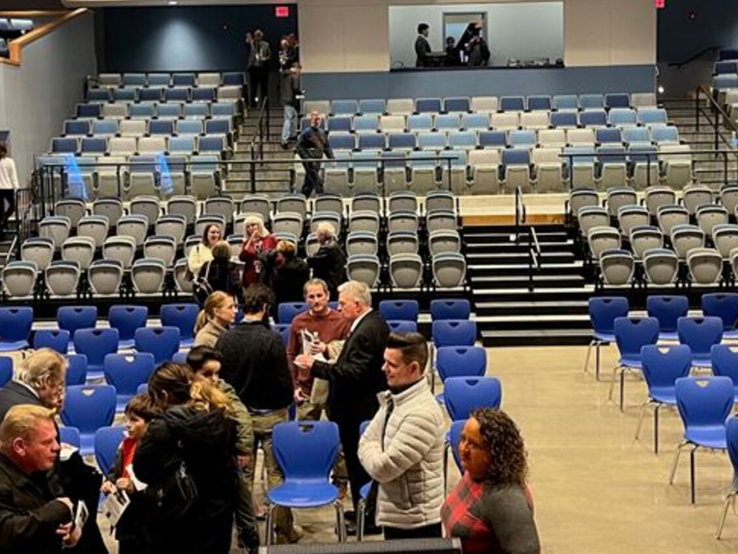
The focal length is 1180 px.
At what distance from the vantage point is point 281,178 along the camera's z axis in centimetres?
1786

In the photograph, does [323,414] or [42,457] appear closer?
[42,457]

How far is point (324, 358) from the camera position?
21.9 feet

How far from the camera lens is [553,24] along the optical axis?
88.1ft

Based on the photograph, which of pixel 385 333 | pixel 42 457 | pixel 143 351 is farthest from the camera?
pixel 143 351

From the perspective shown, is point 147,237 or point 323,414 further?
point 147,237

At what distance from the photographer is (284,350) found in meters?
6.59

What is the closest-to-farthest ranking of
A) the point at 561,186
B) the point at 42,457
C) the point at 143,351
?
the point at 42,457 → the point at 143,351 → the point at 561,186

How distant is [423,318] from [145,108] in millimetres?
10097

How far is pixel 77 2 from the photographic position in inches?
922

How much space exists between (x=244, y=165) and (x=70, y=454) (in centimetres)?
1356

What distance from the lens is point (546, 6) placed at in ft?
88.3

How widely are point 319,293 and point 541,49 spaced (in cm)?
2095

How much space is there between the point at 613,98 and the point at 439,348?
1348cm

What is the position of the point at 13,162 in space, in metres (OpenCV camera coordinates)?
(-5.39, -1.74, 17.92)

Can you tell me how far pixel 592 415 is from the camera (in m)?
9.85

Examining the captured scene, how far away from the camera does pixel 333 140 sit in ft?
63.9

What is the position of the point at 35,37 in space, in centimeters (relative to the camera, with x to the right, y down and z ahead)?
(-575, -412, 2029)

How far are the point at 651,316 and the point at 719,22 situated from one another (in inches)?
692

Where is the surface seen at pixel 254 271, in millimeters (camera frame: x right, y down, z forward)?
(-1044, -51, 10742)

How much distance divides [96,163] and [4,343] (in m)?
6.44

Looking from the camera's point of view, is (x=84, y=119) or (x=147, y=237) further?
(x=84, y=119)

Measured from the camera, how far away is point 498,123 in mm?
20618
